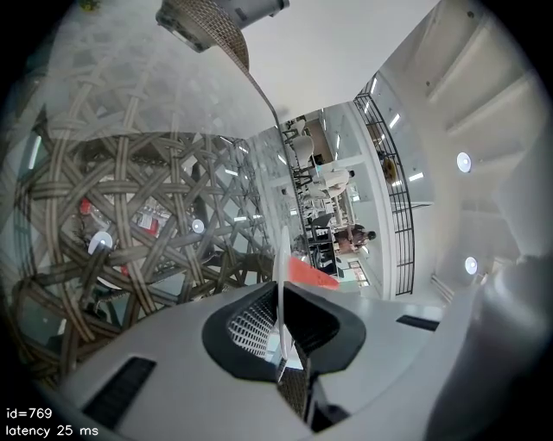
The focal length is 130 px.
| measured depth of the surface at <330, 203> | 12.7 feet |
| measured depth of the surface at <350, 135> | 12.0 feet |
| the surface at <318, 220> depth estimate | 7.8 feet |
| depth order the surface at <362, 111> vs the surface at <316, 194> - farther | the surface at <362, 111> |
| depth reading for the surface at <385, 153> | 10.9 feet |
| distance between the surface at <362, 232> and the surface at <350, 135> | 11.9 feet |
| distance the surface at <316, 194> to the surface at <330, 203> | 6.5 feet |
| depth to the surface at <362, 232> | 7.0 feet |
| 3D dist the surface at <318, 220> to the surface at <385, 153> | 12.2 feet |
